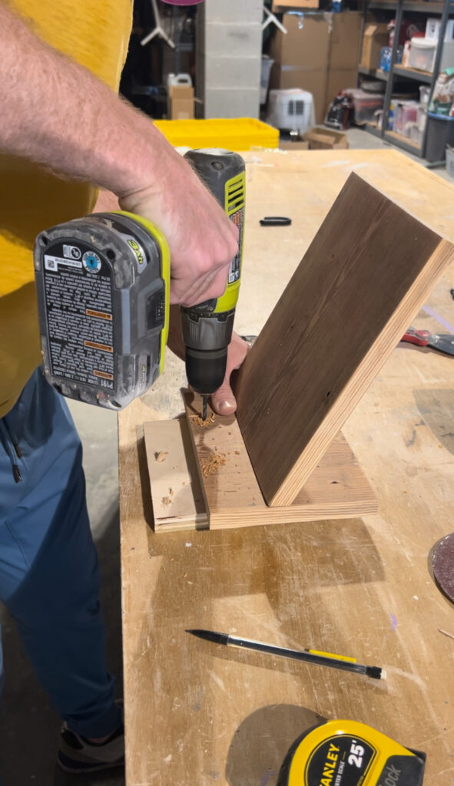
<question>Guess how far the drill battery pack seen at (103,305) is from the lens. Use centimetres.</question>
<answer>53.6 centimetres.</answer>
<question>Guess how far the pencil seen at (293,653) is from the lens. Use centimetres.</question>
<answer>56.4 centimetres.</answer>
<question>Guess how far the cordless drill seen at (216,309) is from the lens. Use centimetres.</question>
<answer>69.4 centimetres.</answer>
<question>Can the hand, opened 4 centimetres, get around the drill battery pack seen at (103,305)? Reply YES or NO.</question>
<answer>NO.</answer>
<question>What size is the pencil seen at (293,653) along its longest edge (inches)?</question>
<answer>5.3 inches.</answer>
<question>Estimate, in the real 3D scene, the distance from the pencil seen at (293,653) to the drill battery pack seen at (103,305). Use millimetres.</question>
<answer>258 millimetres.</answer>
